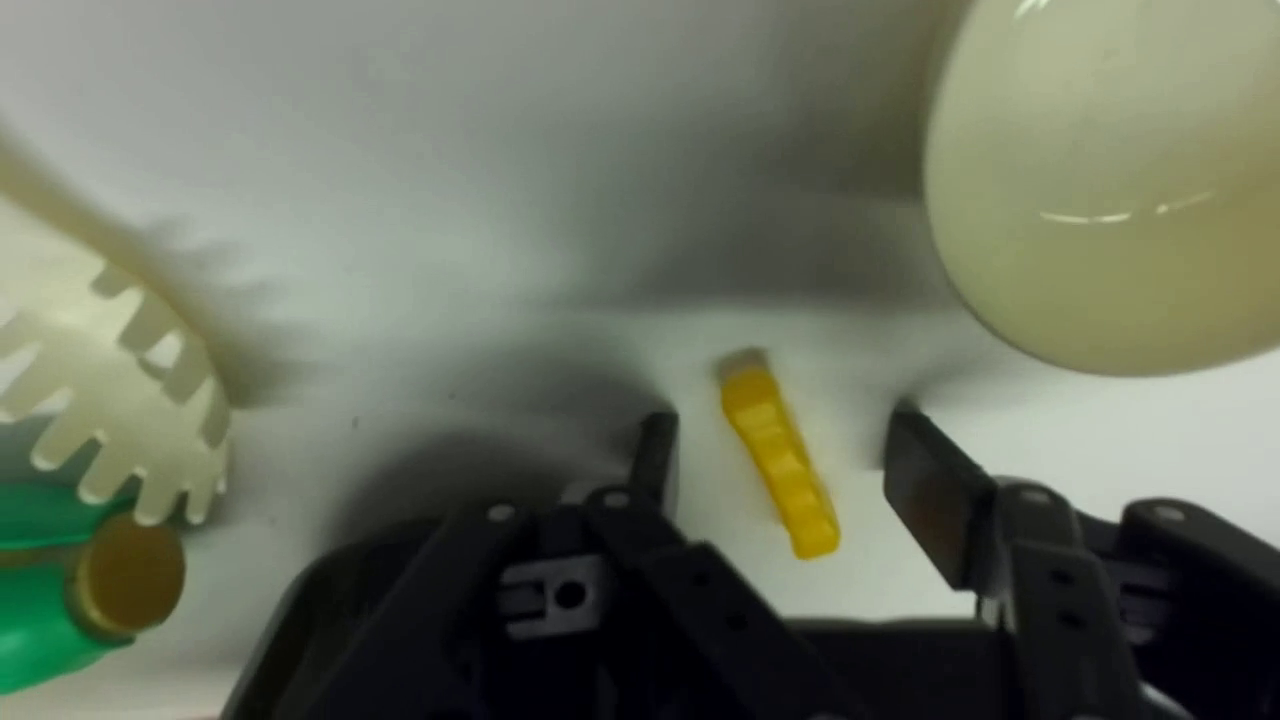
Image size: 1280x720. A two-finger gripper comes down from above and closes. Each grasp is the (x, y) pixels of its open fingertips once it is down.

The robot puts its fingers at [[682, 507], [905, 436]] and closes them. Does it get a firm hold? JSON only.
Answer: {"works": true}

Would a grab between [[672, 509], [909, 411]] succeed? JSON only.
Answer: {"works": true}

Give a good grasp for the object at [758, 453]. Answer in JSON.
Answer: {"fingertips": [[714, 480], [853, 432]]}

